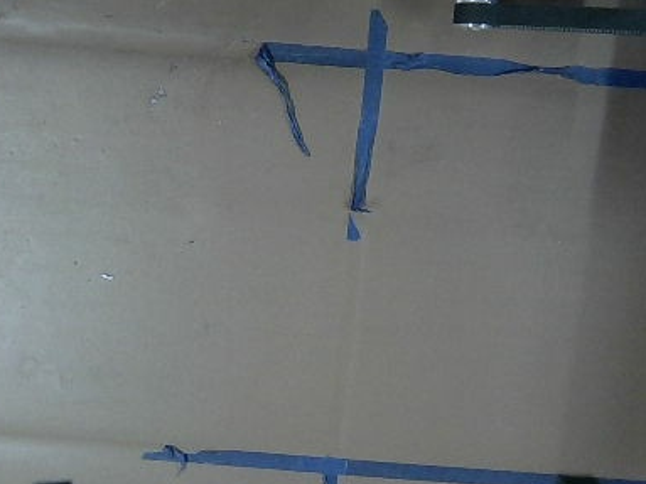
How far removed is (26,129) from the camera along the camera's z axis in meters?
0.43

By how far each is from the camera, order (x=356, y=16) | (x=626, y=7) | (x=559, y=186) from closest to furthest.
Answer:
(x=626, y=7)
(x=356, y=16)
(x=559, y=186)

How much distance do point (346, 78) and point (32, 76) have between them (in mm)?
174

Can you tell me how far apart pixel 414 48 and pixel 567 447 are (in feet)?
0.84

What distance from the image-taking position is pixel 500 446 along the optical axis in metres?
0.49

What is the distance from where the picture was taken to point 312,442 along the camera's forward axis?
0.48m

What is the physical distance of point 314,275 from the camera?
456 mm

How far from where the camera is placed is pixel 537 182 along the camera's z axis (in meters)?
0.46

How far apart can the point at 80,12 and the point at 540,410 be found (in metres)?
0.35

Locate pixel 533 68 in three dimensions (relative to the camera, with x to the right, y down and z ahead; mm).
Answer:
(116, -96, 443)

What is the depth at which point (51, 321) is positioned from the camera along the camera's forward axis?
0.45 metres

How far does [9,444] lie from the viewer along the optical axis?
1.513ft

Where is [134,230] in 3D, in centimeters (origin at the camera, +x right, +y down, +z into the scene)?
(-10.8, -0.7, 44.2)

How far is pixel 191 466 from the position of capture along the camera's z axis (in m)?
0.47

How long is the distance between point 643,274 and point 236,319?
0.774 ft

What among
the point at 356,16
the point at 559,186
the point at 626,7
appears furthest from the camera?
the point at 559,186

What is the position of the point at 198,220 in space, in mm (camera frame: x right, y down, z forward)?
(-71, -12, 444)

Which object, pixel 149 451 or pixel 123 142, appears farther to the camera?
pixel 149 451

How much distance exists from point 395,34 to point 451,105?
50 millimetres

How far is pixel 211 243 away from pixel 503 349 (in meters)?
0.18

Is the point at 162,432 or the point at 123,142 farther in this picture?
the point at 162,432

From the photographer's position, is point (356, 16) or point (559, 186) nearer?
point (356, 16)

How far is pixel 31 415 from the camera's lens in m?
0.46
